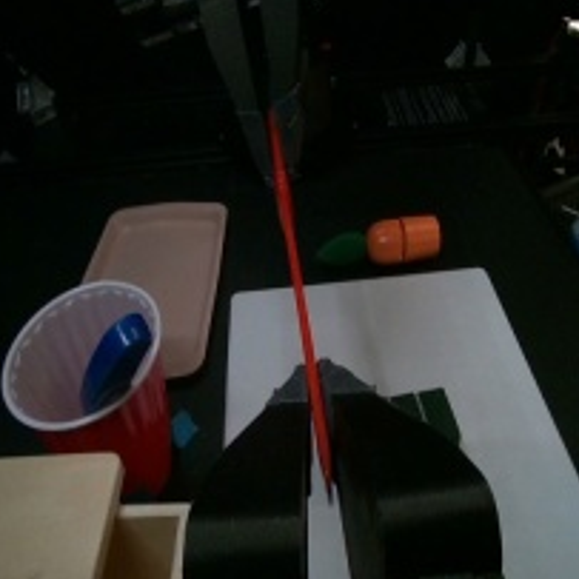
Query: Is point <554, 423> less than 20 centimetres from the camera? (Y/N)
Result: N.
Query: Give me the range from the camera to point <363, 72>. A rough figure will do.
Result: 67 centimetres.
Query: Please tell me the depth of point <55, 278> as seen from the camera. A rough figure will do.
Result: 47 centimetres.
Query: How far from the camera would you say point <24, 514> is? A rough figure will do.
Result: 20 centimetres.
